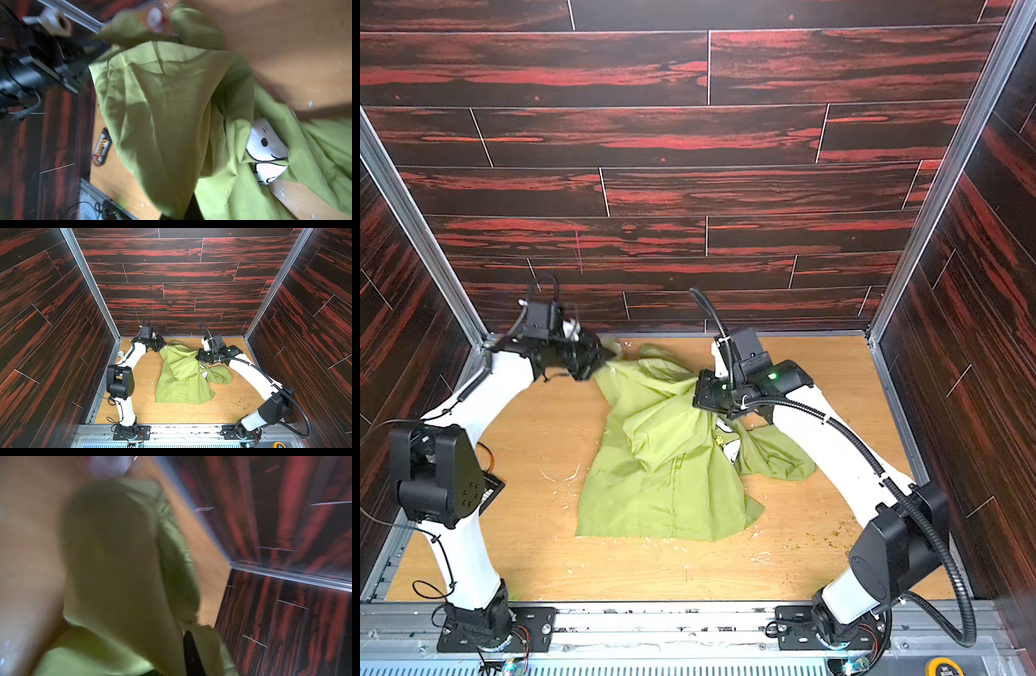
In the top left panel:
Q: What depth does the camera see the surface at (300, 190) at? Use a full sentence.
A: The camera sees the surface at (300, 190) at a depth of 22.5 cm.
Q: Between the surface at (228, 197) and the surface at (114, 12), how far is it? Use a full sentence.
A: Going straight from the surface at (114, 12) to the surface at (228, 197) covers 74.5 cm.
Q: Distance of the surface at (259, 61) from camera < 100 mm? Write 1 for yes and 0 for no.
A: 0
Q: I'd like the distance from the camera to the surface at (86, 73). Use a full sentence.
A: Looking through the camera, the surface at (86, 73) is about 21.0 cm away.
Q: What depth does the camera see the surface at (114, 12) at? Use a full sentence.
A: Measured from the camera, the surface at (114, 12) is 53.9 cm away.
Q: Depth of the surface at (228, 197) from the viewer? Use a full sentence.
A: Relative to the camera, the surface at (228, 197) sits at a depth of 25.2 cm.
